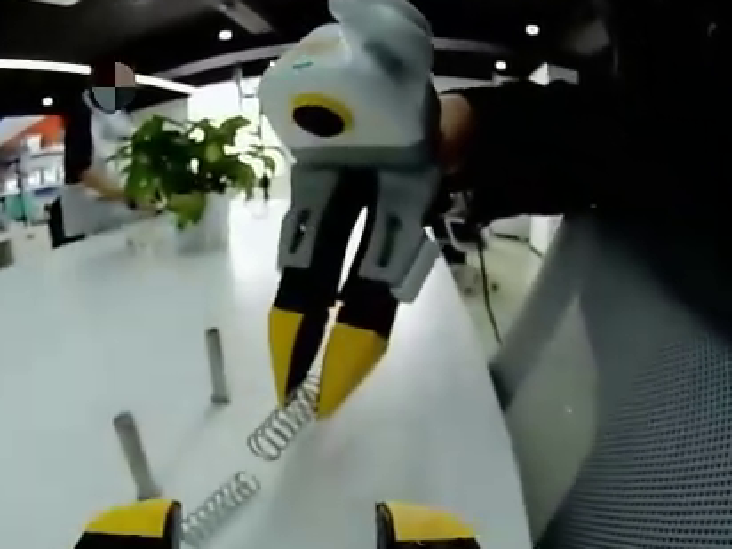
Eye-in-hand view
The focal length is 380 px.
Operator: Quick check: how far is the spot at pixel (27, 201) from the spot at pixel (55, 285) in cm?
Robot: 356.6
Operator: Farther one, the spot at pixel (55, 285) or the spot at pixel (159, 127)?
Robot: spot at pixel (159, 127)
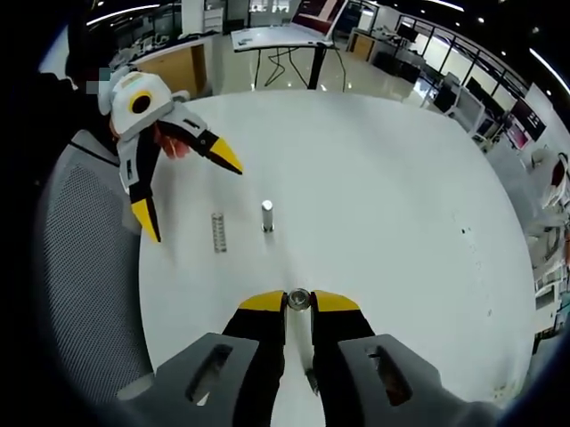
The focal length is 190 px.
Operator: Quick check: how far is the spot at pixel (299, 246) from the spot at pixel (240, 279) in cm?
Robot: 8.6
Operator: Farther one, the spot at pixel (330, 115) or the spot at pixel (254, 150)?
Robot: spot at pixel (330, 115)
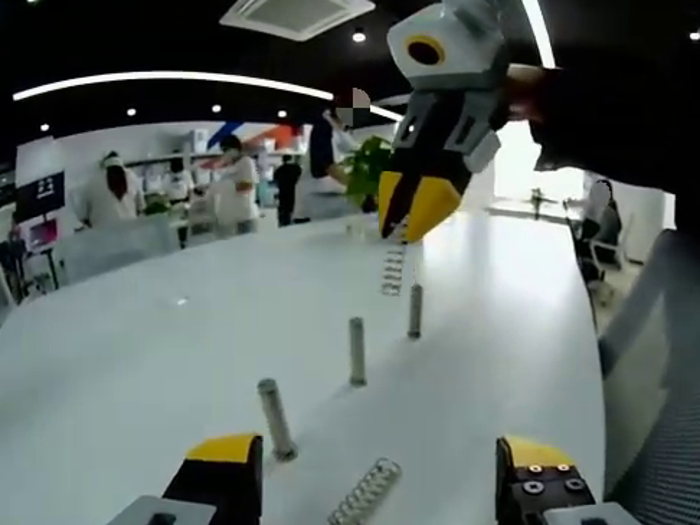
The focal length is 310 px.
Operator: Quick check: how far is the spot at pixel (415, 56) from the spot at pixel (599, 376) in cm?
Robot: 32.5
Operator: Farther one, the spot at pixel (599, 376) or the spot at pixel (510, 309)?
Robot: spot at pixel (510, 309)
